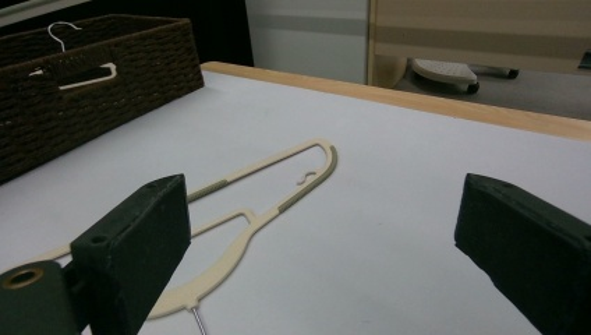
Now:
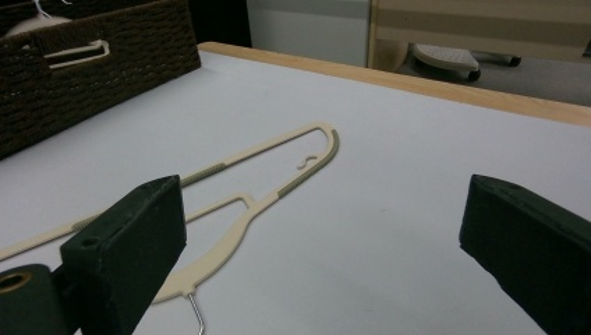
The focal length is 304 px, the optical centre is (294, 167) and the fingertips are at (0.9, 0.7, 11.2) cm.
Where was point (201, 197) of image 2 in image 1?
[204, 213]
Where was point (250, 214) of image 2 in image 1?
[251, 229]
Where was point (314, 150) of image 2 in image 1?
[313, 165]
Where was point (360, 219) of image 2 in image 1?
[358, 232]
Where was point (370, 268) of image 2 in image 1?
[368, 279]
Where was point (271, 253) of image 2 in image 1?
[271, 266]
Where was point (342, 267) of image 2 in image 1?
[341, 278]
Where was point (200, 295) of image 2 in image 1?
[204, 309]
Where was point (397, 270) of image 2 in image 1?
[396, 279]
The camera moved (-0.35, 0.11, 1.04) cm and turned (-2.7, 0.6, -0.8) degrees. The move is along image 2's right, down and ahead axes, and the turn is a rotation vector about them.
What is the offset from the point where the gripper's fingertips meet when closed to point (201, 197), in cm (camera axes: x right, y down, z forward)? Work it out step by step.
In image 1: (204, 213)
Lens distortion: small
Corrected for the turn = (204, 213) rotated by (2.7, -0.6, 0.8) degrees = (201, 197)
Parallax in x = 201 - 201 = 0 px, too small to triangulate
Depth by eye ~ 29.3 cm
Right of the camera = (x - centre x) * depth / focal length = (201 - 294) * 29.3 / 304 = -9.0 cm
Down from the camera = (y - centre y) * depth / focal length = (197 - 167) * 29.3 / 304 = 2.9 cm
From the fingertips = (right, down, depth) - fingertips = (-9.0, 2.9, 29.3) - (0.9, 0.7, 11.2) = (-9.9, 2.2, 18.1) cm
Between the fingers? no
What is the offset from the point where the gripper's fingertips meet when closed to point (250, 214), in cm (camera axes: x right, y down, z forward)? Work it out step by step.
In image 1: (251, 229)
Lens distortion: small
Corrected for the turn = (251, 229) rotated by (2.7, -0.6, 0.8) degrees = (247, 214)
Parallax in x = 247 - 250 = -3 px, too small to triangulate
Depth by eye ~ 26.9 cm
Right of the camera = (x - centre x) * depth / focal length = (250 - 294) * 26.9 / 304 = -3.9 cm
Down from the camera = (y - centre y) * depth / focal length = (214 - 167) * 26.9 / 304 = 4.2 cm
From the fingertips = (right, down, depth) - fingertips = (-3.9, 4.2, 26.9) - (0.9, 0.7, 11.2) = (-4.8, 3.5, 15.7) cm
Between the fingers? no
